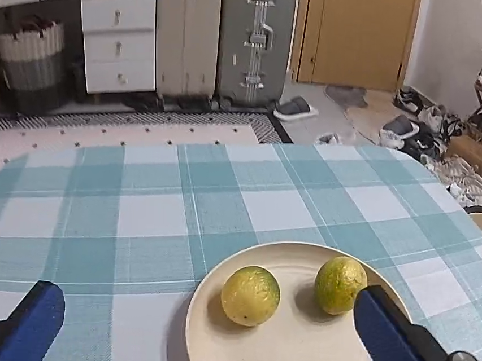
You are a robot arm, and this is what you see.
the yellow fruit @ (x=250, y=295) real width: 5.6 centimeters.
